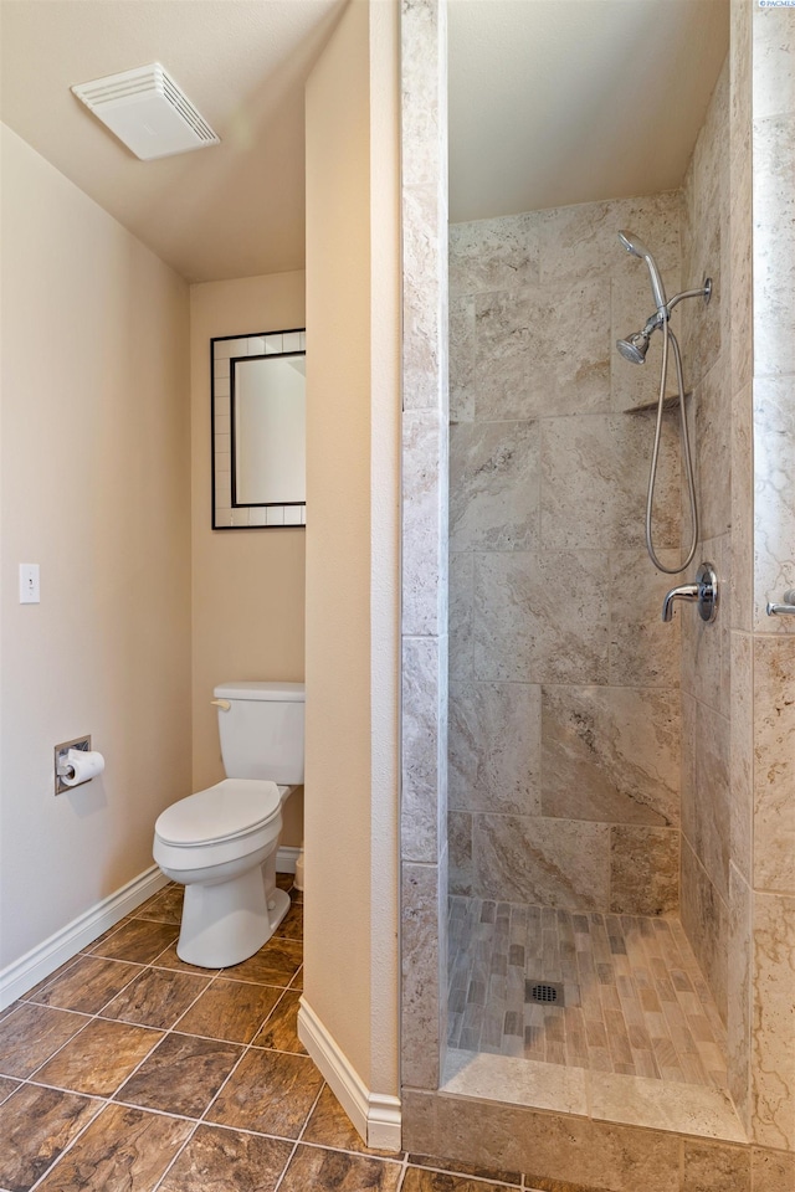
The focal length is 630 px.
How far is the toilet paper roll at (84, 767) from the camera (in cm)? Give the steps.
Endpoints: (59, 767), (104, 767)
True span ~ 14.6 cm
Span in pixels = 104 - 59 = 45 px
Depth = focal length * true span / span in pixels = 630 * 14.6 / 45 = 204.4 cm
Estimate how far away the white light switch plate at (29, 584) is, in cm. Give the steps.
Endpoints: (29, 563), (29, 605)
True span ~ 12.7 cm
Span in pixels = 605 - 563 = 42 px
Depth = focal length * true span / span in pixels = 630 * 12.7 / 42 = 190.5 cm
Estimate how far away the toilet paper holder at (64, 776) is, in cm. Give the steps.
Endpoints: (88, 735), (55, 795)
True span ~ 22.0 cm
Span in pixels = sqrt((88 - 55)**2 + (795 - 735)**2) = 68 px
Depth = focal length * true span / span in pixels = 630 * 22.0 / 68 = 203.8 cm
